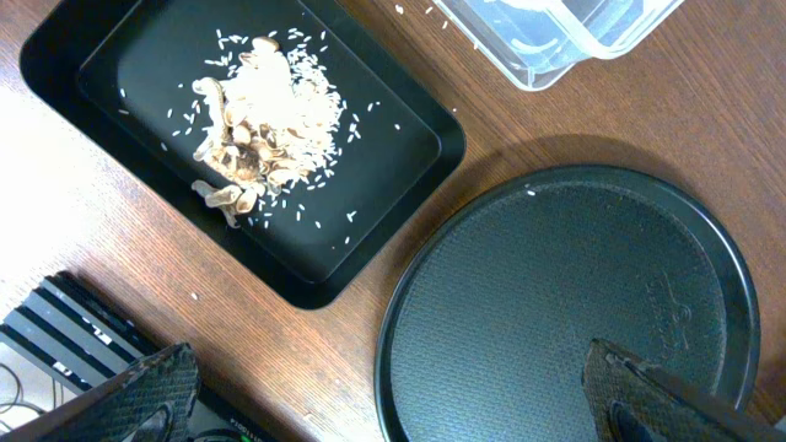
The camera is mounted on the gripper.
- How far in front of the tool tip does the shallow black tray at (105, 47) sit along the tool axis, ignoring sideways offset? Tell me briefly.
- Approximately 25.9 centimeters.
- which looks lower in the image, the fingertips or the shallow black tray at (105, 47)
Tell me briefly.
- The fingertips are lower in the image.
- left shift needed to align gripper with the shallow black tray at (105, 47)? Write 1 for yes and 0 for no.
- 1
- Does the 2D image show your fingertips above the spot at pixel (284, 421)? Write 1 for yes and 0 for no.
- 1.
